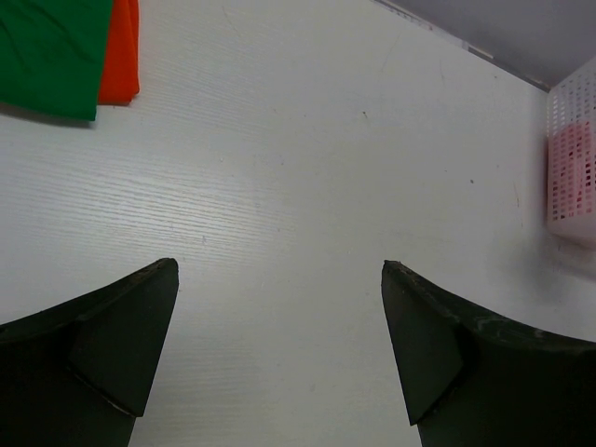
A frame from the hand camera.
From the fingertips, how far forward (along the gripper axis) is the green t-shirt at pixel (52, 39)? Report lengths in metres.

0.208

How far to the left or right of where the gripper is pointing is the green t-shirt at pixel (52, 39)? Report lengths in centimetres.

18.1 to the left

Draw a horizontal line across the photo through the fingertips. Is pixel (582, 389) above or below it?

below

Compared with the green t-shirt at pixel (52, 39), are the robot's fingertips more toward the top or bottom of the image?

bottom

